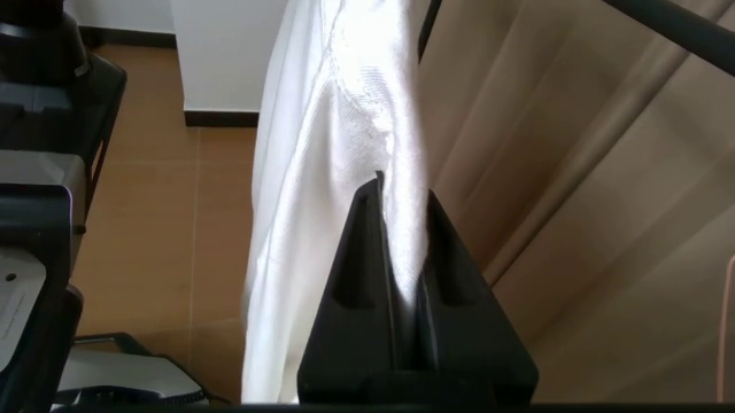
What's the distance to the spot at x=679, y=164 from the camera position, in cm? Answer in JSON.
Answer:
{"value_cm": 53.0}
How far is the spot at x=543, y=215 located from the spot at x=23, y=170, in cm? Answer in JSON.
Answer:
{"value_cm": 82.0}
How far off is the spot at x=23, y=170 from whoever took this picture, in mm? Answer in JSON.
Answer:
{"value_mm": 344}
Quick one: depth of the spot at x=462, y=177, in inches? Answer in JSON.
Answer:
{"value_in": 40.0}
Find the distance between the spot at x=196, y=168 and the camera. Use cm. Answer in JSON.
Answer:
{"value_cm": 147.7}
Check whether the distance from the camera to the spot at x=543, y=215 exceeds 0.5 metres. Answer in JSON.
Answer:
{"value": true}
